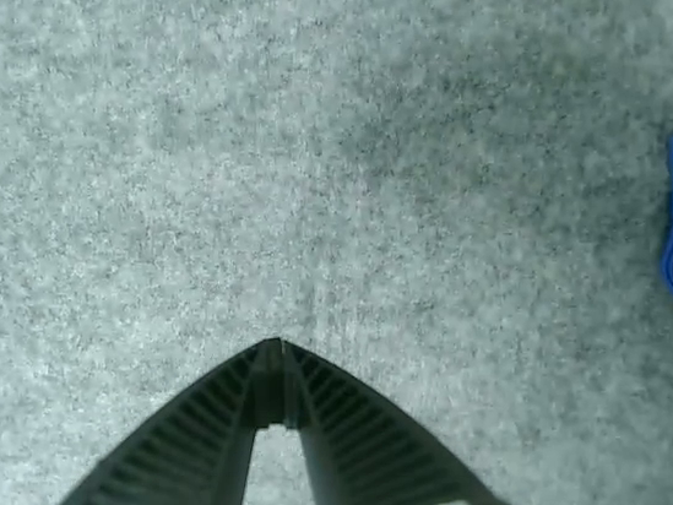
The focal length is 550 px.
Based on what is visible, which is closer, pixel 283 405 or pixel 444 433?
pixel 283 405

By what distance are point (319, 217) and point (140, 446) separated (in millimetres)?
123

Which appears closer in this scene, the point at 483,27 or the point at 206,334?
the point at 483,27

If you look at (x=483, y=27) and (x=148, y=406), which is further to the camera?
(x=148, y=406)

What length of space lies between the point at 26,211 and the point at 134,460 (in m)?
0.15

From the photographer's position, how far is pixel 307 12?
7.57 inches

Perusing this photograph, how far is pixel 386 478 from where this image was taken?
8.7cm

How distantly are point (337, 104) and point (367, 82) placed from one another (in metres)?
0.01

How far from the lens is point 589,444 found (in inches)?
8.47

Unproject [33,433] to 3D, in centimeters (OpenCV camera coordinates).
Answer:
(-12.4, 7.4, 22.2)

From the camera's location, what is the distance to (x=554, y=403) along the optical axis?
213 millimetres

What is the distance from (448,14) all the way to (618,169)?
0.08 metres

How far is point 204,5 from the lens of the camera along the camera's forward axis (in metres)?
0.19

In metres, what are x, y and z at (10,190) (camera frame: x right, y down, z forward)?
(-0.123, -0.023, 0.205)

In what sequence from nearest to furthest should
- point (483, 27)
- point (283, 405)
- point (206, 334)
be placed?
point (283, 405)
point (483, 27)
point (206, 334)

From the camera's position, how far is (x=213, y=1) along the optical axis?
0.19m

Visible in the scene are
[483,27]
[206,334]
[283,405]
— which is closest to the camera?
[283,405]

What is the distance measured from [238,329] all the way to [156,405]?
0.155 ft

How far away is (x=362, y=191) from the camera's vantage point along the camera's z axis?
201 mm

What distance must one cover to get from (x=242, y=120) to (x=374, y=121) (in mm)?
47

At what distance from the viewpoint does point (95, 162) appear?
0.662ft

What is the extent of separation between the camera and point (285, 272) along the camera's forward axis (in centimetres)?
20.7

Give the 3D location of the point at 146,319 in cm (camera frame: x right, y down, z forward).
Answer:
(-7.4, 2.6, 21.2)
